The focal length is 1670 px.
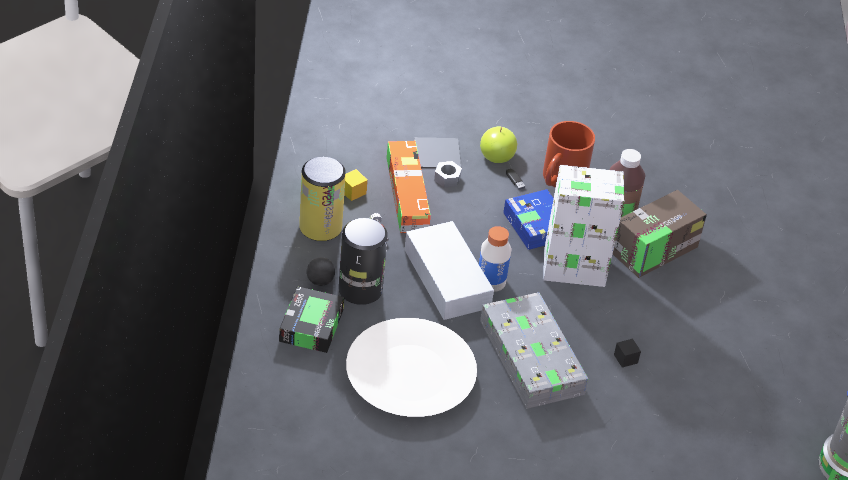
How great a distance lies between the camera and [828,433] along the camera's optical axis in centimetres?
237.1

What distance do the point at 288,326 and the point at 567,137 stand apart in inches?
23.82

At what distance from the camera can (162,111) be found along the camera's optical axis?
2.573m

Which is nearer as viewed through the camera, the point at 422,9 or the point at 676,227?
the point at 676,227

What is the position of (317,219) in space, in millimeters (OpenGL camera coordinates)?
(-161, 31, -2528)

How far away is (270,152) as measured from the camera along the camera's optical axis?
4055 mm

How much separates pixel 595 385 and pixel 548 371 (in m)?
0.083

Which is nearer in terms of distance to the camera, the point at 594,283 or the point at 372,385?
the point at 372,385

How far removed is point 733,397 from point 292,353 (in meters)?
0.638

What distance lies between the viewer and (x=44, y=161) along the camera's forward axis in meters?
3.291

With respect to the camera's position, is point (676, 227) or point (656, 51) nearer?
point (676, 227)

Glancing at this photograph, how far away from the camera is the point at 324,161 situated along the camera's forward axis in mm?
2514

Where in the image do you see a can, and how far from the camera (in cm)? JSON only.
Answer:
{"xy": [362, 261], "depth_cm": 240.8}

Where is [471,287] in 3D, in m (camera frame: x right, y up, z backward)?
(0.070, -0.070, -2.465)

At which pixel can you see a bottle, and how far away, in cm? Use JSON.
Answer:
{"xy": [496, 257], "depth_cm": 246.8}

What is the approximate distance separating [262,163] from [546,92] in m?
1.302

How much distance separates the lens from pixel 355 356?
2.383 meters

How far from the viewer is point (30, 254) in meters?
3.359

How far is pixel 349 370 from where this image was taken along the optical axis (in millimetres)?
2359
